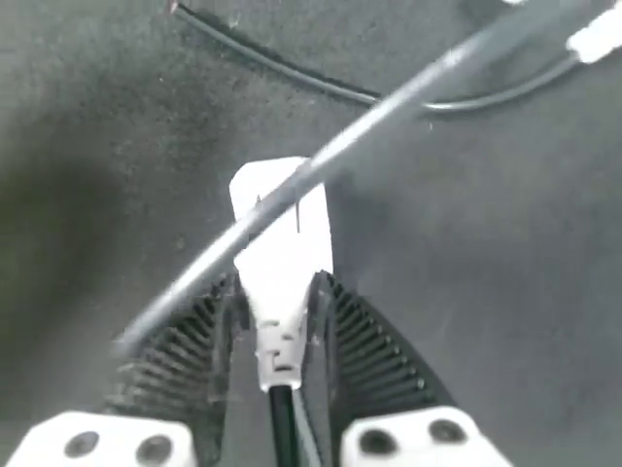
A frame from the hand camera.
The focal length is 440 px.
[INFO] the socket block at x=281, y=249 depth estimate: 13.3 cm
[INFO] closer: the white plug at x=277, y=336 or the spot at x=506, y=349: the white plug at x=277, y=336
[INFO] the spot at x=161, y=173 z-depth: 15.8 cm
